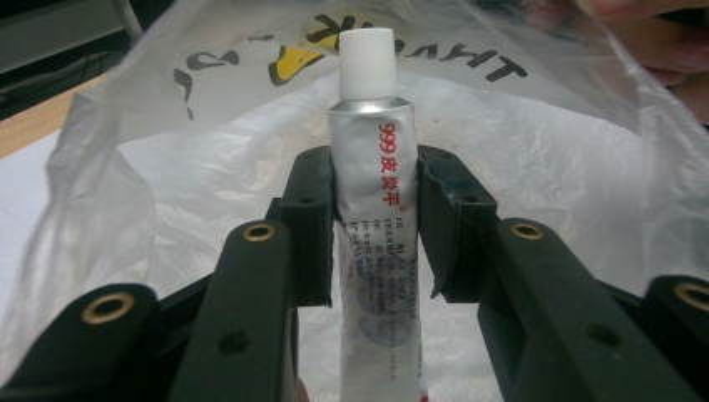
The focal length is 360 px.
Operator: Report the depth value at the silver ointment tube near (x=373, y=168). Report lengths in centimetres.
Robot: The depth is 9 cm.
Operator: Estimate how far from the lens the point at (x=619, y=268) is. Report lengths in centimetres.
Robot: I'd estimate 23 cm.
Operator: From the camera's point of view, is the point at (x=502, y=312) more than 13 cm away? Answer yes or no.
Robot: No
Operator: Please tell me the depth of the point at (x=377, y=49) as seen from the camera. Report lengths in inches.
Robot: That's 3 in.
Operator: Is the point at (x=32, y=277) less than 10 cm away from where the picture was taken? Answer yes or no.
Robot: No
